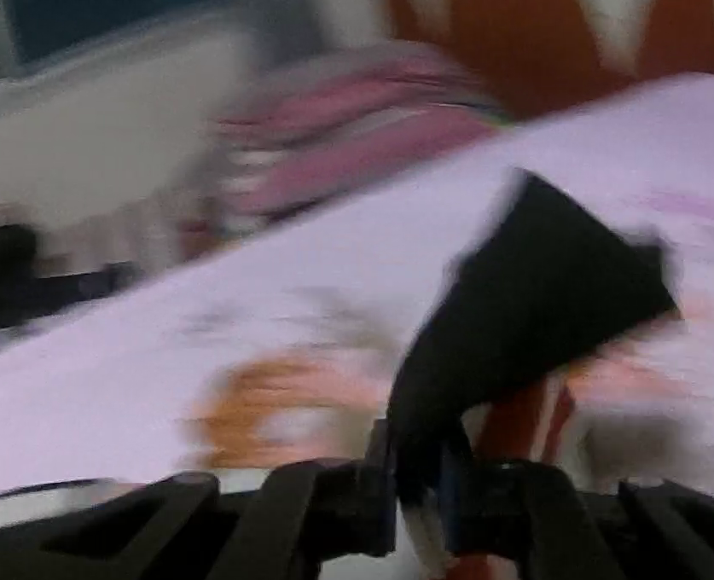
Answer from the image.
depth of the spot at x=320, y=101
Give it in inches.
Close to 41.0 in.
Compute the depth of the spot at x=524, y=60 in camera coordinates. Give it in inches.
48.3 in from the camera.
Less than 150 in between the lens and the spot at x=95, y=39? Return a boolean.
true
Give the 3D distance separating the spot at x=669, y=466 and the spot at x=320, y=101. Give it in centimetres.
Somewhere around 90.2 cm.
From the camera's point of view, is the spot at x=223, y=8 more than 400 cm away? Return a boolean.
false
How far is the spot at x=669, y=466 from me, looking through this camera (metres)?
0.261 m.
